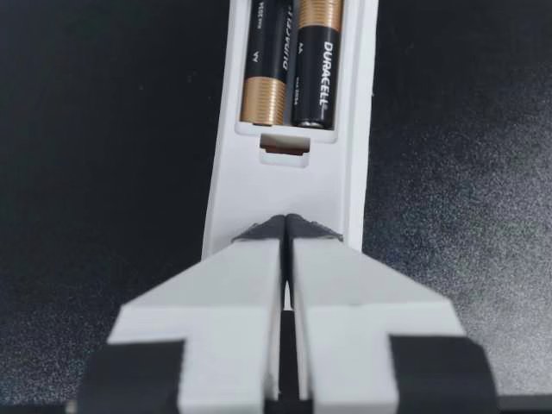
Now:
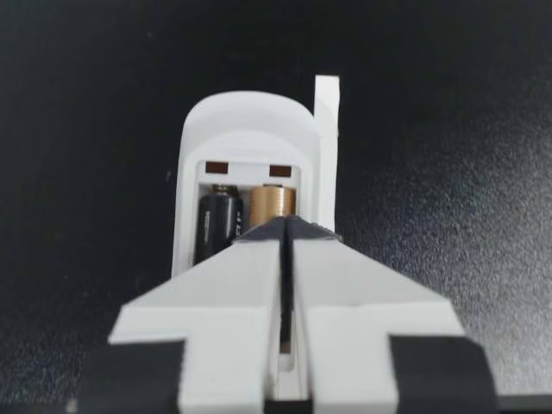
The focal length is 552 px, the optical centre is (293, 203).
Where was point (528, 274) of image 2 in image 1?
out of view
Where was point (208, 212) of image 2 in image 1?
[261, 3]
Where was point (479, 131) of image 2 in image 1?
out of view
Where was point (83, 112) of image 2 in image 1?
out of view
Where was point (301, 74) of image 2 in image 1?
out of view
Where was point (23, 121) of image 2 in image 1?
out of view
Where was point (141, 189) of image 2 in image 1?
out of view
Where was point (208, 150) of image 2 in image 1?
out of view
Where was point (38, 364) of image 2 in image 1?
[94, 150]
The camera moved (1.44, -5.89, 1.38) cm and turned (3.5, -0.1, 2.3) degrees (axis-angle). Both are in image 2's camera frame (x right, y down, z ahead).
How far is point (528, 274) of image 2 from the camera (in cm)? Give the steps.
In image 1: out of view, so can't triangulate
Estimated depth ~ 19.6 cm
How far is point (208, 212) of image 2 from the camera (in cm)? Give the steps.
In image 1: (261, 3)
Lens distortion: small
Without the rotation = (261, 3) rotated by (-3.5, 0.1, -2.3) degrees = (255, 42)
Parallax in y = 42 - 212 = -170 px
Pixels from centre = 42 - 203 = -161 px
Depth = (focal length * move down - pixels from centre * move ahead) / parallax = (552 * (-5.89) - (-161) * 1.38) / (-170) = (-3251.28 - (-222.18)) / (-170) = -3029.1 / (-170) = 17.8 cm
